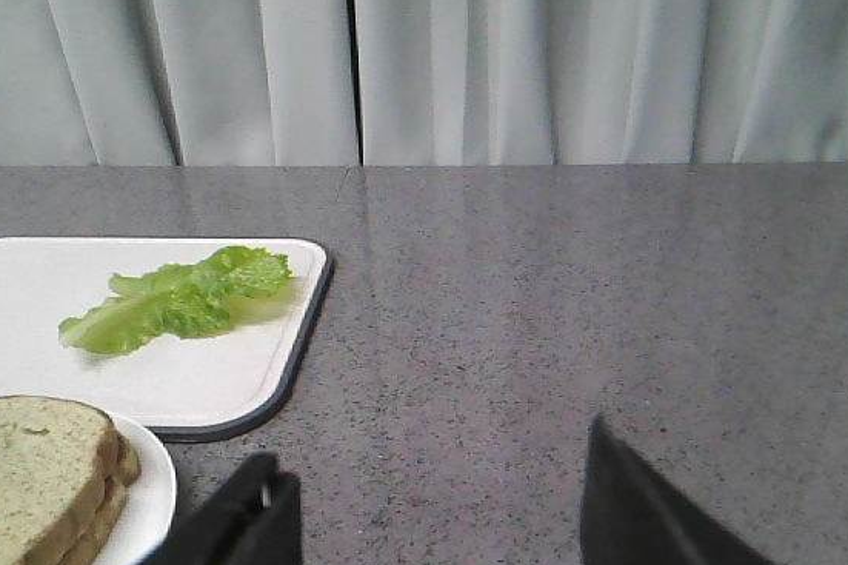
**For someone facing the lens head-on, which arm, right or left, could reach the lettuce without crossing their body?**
right

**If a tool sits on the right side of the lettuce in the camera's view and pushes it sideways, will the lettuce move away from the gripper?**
yes

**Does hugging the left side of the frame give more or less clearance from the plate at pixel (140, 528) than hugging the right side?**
less

